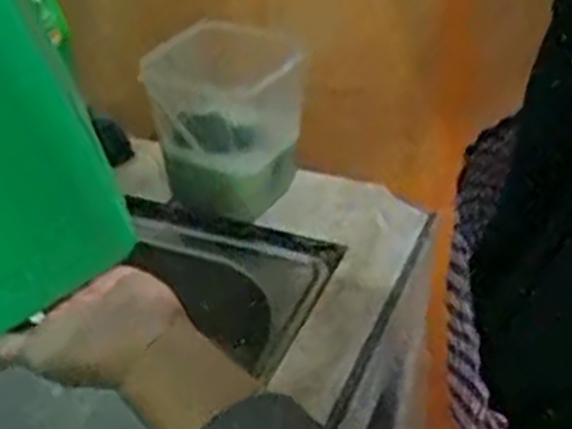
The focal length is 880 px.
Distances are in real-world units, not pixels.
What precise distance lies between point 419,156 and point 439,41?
151 mm

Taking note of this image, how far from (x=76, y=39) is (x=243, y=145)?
0.878ft

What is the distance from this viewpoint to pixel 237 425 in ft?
1.327

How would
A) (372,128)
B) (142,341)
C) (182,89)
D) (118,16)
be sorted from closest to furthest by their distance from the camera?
(142,341)
(182,89)
(118,16)
(372,128)

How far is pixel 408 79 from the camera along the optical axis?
1.085 m

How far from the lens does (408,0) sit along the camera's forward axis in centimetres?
102.9

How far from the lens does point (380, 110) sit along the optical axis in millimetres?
1086

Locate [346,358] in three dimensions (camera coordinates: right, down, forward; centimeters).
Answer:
(4.9, 11.5, 70.2)

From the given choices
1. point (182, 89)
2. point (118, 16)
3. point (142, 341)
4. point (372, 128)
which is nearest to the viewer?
point (142, 341)

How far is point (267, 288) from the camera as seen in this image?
0.888 meters

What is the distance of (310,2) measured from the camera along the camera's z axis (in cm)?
95.9

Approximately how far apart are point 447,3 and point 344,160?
22.5cm

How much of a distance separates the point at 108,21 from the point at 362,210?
1.223ft

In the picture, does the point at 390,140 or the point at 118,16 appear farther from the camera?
the point at 390,140

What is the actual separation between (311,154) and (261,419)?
68.7 centimetres

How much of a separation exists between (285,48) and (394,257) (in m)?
0.236

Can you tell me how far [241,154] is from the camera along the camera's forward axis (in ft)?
2.691

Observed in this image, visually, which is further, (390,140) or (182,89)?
(390,140)

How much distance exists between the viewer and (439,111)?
1.133 meters

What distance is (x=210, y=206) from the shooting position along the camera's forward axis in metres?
0.870

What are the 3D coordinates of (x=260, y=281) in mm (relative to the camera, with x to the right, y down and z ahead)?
(-26, 67, 886)

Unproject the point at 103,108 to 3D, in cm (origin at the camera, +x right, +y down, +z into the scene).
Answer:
(-22.2, -12.9, 105.4)
